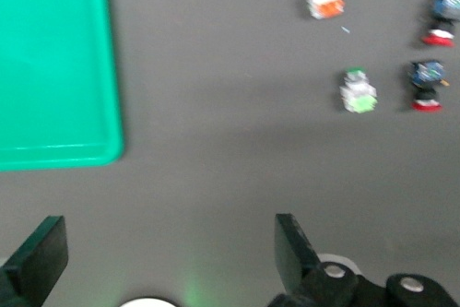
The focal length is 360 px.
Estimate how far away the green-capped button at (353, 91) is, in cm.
51.1
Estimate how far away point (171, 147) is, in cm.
57.8
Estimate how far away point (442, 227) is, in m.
0.639
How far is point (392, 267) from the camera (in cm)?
66.2
